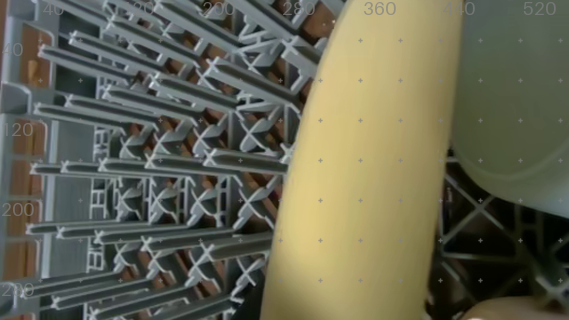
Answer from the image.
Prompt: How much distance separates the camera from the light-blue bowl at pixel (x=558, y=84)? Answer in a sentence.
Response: That's 10.2 cm.

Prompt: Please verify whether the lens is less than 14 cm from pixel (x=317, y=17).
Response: No

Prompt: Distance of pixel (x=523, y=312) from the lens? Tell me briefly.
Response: Around 11.8 cm.

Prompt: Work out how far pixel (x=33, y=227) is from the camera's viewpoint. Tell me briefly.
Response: Estimated at 30.5 cm.

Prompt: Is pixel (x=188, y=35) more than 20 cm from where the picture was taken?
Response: Yes

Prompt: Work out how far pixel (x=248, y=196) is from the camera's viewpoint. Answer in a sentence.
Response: It's 27.4 cm away.

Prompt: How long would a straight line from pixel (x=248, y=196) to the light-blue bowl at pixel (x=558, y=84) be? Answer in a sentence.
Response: I'd say 21.1 cm.

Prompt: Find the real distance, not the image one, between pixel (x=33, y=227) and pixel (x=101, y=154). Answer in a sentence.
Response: My estimate is 10.5 cm.

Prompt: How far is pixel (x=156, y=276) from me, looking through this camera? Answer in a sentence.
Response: It's 33.0 cm away.

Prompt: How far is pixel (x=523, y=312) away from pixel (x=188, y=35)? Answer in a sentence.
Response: I get 32.9 cm.

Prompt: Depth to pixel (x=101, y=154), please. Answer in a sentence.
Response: Its depth is about 38.7 cm.

